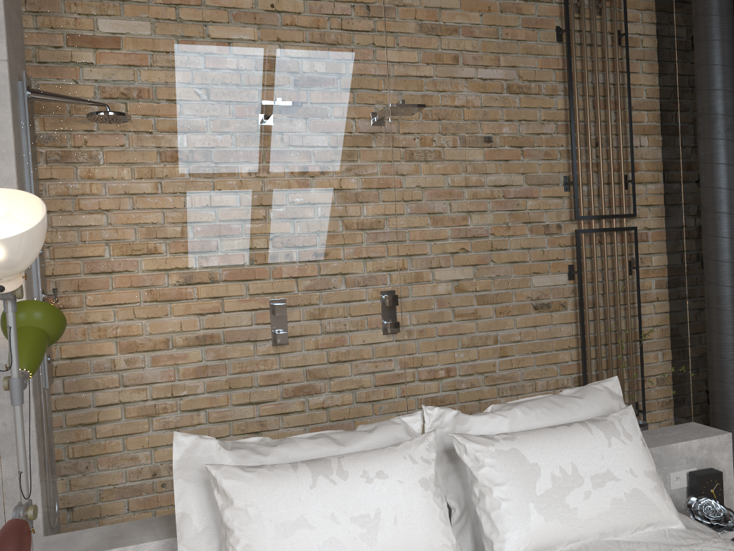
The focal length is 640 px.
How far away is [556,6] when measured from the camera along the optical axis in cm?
268

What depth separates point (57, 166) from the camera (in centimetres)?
209

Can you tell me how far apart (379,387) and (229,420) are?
0.58m

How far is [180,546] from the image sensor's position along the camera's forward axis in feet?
6.08

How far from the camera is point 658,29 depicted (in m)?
2.85

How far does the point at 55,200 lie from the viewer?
2086mm

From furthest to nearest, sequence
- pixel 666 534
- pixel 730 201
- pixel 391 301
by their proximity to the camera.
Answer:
1. pixel 730 201
2. pixel 391 301
3. pixel 666 534

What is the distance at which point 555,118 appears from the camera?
269 centimetres

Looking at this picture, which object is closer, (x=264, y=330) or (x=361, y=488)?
(x=361, y=488)

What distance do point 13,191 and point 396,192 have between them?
1.31 meters

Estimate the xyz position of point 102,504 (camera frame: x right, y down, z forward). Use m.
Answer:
(-0.89, 0.77, 2.14)

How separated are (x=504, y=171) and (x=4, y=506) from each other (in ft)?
7.12

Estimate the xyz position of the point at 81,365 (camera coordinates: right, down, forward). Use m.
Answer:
(-0.95, 0.30, 2.12)

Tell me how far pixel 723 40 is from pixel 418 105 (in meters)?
2.07

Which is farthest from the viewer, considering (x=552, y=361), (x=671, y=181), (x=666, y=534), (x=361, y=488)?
(x=671, y=181)

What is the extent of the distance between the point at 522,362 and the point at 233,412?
119 centimetres

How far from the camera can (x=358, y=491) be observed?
183 centimetres

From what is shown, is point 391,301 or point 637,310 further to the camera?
point 637,310

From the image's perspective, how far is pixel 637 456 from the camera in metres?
2.14

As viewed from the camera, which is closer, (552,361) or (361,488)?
(361,488)

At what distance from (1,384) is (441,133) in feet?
5.89

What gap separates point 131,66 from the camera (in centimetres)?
215

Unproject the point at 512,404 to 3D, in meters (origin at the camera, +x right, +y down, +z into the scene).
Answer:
(0.53, 0.48, 2.34)
